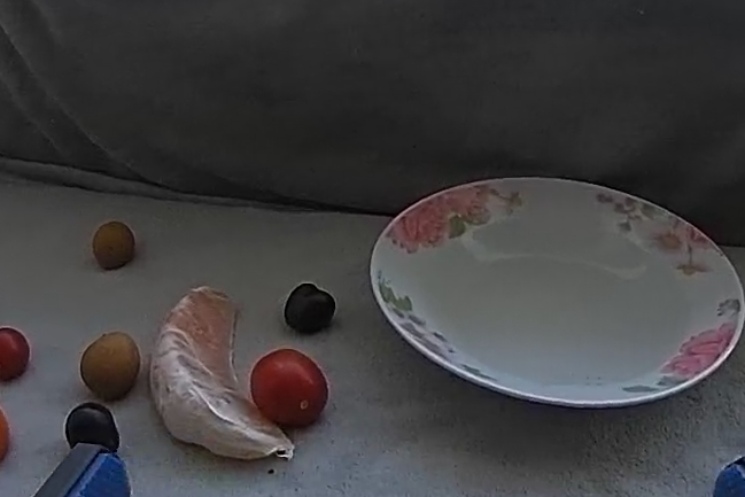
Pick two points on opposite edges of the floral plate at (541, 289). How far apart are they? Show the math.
Actual size ≈ 17.4 cm
Opposite edges: (374, 254), (740, 328)
Size in pixels = sqrt((740 - 374)^2 + (328 - 254)^2) = 373 px
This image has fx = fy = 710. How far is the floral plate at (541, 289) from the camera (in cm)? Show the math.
Distance from the camera = focal length * actual size / size in pixels = 710 * 17.4 / 373 = 33.1 cm
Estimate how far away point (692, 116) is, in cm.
36.6
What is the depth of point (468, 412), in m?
0.292
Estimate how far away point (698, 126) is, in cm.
36.8
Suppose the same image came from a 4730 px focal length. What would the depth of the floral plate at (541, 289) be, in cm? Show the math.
Distance from the camera = focal length * actual size / size in pixels = 4730 * 17.4 / 373 = 220.6 cm
